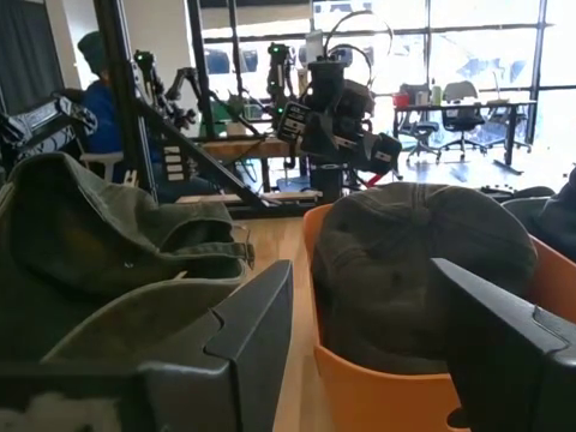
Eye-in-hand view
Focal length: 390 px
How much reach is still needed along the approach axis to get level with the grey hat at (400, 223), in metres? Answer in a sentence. Along where the gripper points, the separation between its tips and the grey hat at (400, 223) is 0.205 metres.
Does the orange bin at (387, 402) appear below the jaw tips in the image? Yes.
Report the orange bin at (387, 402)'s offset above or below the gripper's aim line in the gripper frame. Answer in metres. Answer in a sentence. For the arm to point straight at the orange bin at (387, 402), its up/down shift in the gripper frame is 0.087 metres down.
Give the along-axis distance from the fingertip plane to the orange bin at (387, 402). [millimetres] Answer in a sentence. The gripper's remaining advance to be level with the orange bin at (387, 402) is 42 millimetres.
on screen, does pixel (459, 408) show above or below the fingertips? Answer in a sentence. In the image, pixel (459, 408) is below the fingertips.
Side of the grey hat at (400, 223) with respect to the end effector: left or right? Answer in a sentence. Compared with the jaws, the grey hat at (400, 223) is off to the right.
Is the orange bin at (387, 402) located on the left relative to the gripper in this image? no
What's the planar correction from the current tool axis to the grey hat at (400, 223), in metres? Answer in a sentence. Aligning the claw with the grey hat at (400, 223) in the tool frame takes 0.046 metres right and 0.063 metres down.
